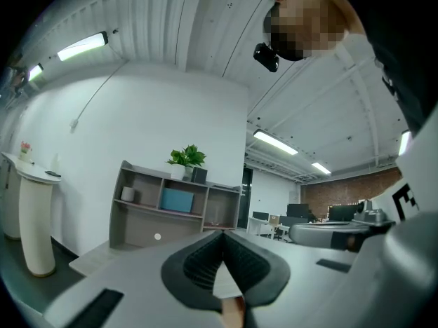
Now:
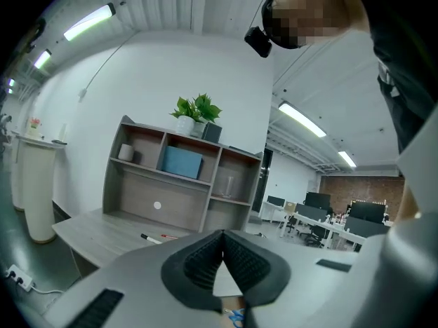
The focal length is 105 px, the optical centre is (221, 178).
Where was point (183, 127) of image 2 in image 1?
[177, 174]
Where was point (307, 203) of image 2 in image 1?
[289, 214]
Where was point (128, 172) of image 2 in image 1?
[130, 209]
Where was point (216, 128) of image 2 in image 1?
[203, 171]
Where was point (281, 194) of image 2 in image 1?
[264, 209]
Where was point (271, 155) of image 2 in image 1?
[252, 173]
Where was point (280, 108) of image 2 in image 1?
[255, 135]
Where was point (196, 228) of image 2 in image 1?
hidden
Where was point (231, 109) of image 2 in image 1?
[213, 148]
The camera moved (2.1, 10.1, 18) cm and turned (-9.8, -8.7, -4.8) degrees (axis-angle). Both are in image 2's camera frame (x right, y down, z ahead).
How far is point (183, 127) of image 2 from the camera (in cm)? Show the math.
In image 1: (177, 174)
Lens distortion: too large to triangulate
Depth by eye: about 50.7 cm
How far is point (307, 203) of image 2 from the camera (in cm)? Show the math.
In image 1: (289, 214)
Lens distortion: too large to triangulate
Depth by eye: about 204.4 cm
